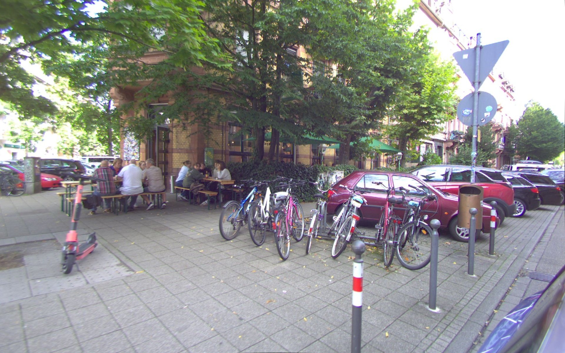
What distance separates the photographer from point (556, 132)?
47.9m

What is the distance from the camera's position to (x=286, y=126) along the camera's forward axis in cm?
750

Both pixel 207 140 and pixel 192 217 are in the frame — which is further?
pixel 207 140

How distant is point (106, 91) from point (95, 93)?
0.22 m

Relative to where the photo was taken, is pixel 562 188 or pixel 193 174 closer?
pixel 193 174

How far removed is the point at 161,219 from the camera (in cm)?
658

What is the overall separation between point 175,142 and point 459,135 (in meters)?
32.5

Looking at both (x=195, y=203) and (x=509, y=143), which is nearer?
(x=195, y=203)

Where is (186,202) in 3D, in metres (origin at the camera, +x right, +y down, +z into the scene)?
(-2.86, 0.88, 9.09)

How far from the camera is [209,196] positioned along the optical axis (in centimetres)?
822

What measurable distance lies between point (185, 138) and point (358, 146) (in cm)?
814

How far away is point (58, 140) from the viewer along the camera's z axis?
4979 cm

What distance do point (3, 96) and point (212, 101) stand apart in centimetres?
1374

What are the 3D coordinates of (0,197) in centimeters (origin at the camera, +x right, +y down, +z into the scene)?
(-992, 85, 1042)

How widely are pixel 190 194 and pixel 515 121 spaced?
212ft

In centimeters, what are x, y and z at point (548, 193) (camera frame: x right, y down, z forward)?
(1060, 76, 1150)

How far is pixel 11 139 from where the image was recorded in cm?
3509

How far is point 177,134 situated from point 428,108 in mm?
13303

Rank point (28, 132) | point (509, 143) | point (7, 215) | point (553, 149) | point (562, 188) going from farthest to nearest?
point (509, 143) → point (553, 149) → point (28, 132) → point (562, 188) → point (7, 215)

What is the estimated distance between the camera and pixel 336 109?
26.6 ft

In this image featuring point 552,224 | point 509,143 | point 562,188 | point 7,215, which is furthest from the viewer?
point 509,143

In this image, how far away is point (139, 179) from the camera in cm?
759

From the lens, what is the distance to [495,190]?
776 centimetres
